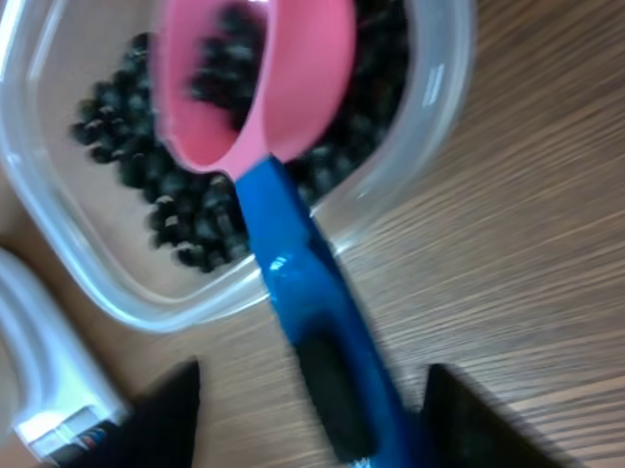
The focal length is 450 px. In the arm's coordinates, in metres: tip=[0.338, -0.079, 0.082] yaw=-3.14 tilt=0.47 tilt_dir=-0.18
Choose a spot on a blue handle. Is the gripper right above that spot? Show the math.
Blue handle: at (313, 301)
Where the gripper would land: (317, 383)
Error right in the image ≈ -0.002 m
Error up in the image ≈ 0.018 m
Image right, in the arm's axes = (cos(yaw), sin(yaw)) = (cos(-3.14), sin(-3.14)) = (-1.000, -0.002)
Image up, in the arm's axes = (-sin(yaw), cos(yaw)) = (0.002, -1.000)
Move = error right × image right + error up × image up = -0.002 × (-1.000, -0.002) + 0.018 × (0.002, -1.000) = (0.002, -0.018) m
New position = tip + move = (0.338, -0.079) + (0.002, -0.018) = (0.340, -0.097) m
Distance to move = √(0.002² + (-0.018)²) = 0.018 m
Lined up (within 0.02 m)? 0.018 < 0.02, so yes
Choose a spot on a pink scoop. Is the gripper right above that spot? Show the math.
Pink scoop: at (310, 28)
Where the gripper would land: (317, 383)
Error right in the image ≈ -0.022 m
Error up in the image ≈ 0.073 m
Image right, in the arm's axes = (cos(yaw), sin(yaw)) = (cos(-3.14), sin(-3.14)) = (-1.000, -0.002)
Image up, in the arm's axes = (-sin(yaw), cos(yaw)) = (0.002, -1.000)
Move = error right × image right + error up × image up = -0.022 × (-1.000, -0.002) + 0.073 × (0.002, -1.000) = (0.022, -0.073) m
New position = tip + move = (0.338, -0.079) + (0.022, -0.073) = (0.360, -0.152) m
Distance to move = √(0.022² + (-0.073)²) = 0.076 m
Lined up (within 0.02 m)? 0.076 ≥ 0.02, so no
